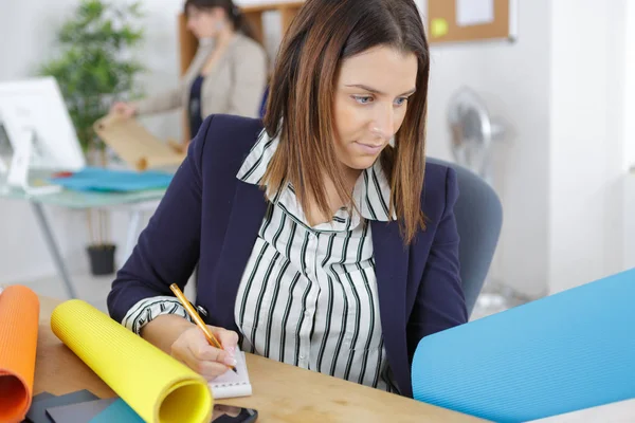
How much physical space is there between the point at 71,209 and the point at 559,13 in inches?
140

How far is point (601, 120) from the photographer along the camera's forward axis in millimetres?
3682

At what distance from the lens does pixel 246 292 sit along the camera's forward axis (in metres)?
1.32

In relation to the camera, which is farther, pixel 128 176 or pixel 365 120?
pixel 128 176

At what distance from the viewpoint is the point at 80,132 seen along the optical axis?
4.97 meters

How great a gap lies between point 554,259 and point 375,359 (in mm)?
2643

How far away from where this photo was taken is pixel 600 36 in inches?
142

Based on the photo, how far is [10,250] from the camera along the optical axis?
200 inches

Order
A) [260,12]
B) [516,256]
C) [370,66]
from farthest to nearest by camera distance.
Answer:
[260,12]
[516,256]
[370,66]

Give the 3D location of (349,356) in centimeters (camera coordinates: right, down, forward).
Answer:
(6, 25, 134)

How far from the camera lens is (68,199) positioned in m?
2.94

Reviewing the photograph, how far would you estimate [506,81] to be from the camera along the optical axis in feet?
12.8

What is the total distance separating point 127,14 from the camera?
18.0ft

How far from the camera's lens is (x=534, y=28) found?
3699 mm

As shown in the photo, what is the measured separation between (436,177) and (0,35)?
4.31 metres

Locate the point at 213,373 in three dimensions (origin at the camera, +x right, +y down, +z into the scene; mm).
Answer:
(-135, 211, 994)

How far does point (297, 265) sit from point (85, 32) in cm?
419

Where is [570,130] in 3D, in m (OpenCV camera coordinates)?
(1.22, -0.39, 3.69)

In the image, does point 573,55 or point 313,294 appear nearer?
point 313,294

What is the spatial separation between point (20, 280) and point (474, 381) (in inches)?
188

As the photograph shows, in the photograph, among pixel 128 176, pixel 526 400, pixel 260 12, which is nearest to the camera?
pixel 526 400

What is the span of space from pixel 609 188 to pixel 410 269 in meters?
2.67

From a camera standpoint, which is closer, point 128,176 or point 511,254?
point 128,176
